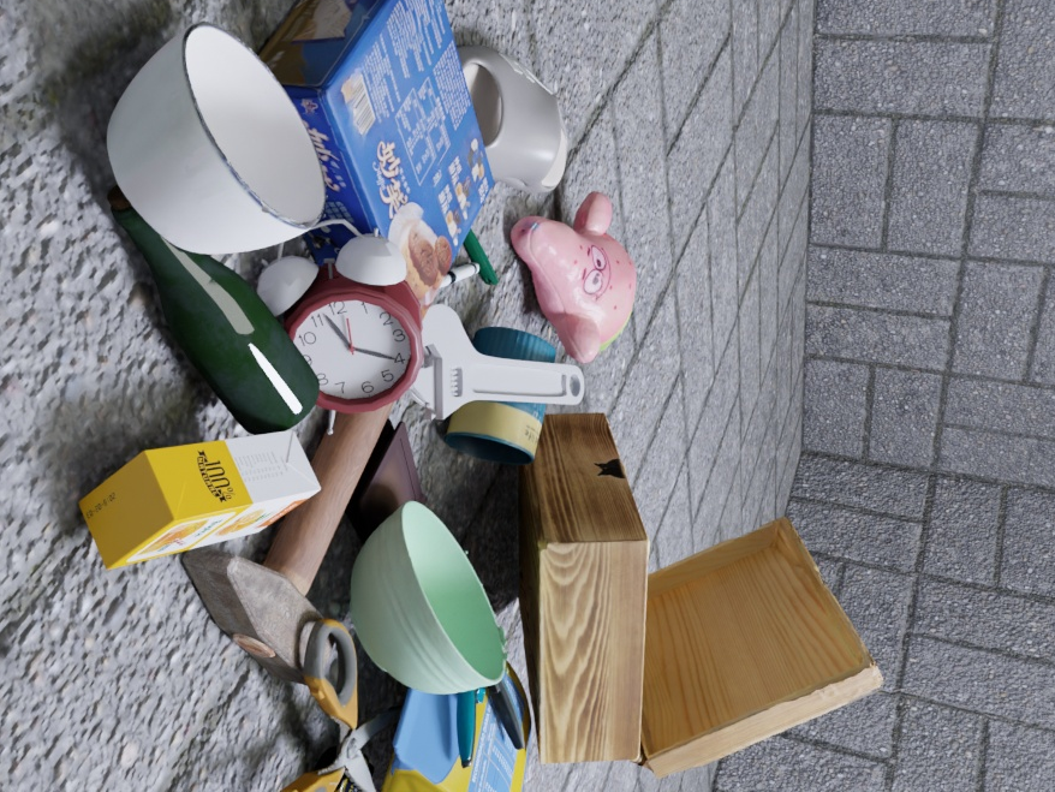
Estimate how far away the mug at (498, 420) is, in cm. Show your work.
Endpoints: (517, 329), (482, 460)
True size ≈ 12.4 cm
Size in the image = √((517 − 482)² + (460 − 329)²) = 136 px
Focal length ≈ 1100 px
Distance from the camera = focal length × true size / size in the image = 1100 × 12.4 / 136 = 100.3 cm
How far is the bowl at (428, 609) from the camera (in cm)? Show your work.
Endpoints: (401, 505), (491, 685)
True size ≈ 15.3 cm
Size in the image = √((491 − 401)² + (685 − 505)²) = 201 px
Distance from the camera = focal length × true size / size in the image = 1100 × 15.3 / 201 = 83.7 cm
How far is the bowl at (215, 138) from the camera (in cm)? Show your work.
Endpoints: (167, 42), (297, 237)
True size ≈ 12.0 cm
Size in the image = √((297 − 167)² + (237 − 42)²) = 234 px
Distance from the camera = focal length × true size / size in the image = 1100 × 12.0 / 234 = 56.4 cm
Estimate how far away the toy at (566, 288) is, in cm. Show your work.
Endpoints: (531, 215), (587, 363)
True size ≈ 16.4 cm
Size in the image = √((587 − 531)² + (363 − 215)²) = 158 px
Distance from the camera = focal length × true size / size in the image = 1100 × 16.4 / 158 = 114.2 cm
